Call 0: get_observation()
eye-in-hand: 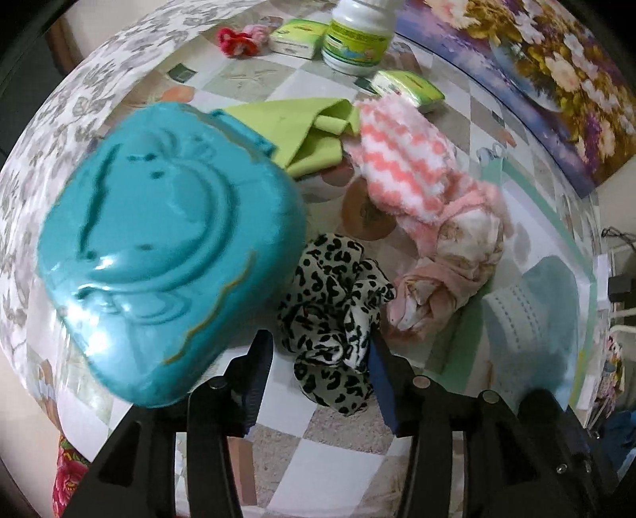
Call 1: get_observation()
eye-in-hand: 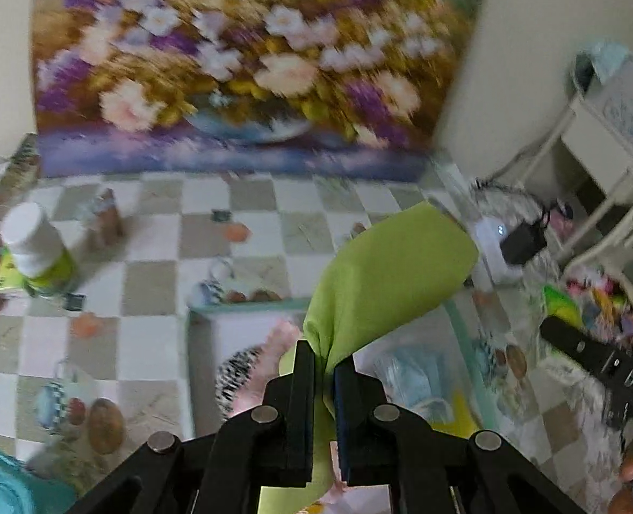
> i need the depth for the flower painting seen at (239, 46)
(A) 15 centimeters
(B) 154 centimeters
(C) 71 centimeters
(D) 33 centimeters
(D) 33 centimeters
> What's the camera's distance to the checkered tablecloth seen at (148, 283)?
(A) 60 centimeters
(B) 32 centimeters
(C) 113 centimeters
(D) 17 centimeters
(B) 32 centimeters
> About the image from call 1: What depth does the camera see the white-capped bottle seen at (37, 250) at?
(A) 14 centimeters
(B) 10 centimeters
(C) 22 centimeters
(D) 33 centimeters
(C) 22 centimeters
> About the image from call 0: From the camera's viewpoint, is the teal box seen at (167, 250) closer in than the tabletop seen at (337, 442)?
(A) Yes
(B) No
(A) Yes
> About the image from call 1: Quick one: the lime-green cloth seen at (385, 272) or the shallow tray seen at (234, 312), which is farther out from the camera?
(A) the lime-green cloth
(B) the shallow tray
(B) the shallow tray
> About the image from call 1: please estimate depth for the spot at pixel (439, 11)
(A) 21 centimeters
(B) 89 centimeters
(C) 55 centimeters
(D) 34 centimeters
(D) 34 centimeters
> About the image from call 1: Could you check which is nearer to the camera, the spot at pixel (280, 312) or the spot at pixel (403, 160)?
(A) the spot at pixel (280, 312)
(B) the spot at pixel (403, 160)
(A) the spot at pixel (280, 312)
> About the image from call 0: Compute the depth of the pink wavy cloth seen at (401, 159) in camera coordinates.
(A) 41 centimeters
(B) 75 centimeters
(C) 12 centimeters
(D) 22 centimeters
(C) 12 centimeters
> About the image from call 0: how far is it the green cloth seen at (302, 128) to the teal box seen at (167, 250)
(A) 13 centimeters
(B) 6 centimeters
(A) 13 centimeters
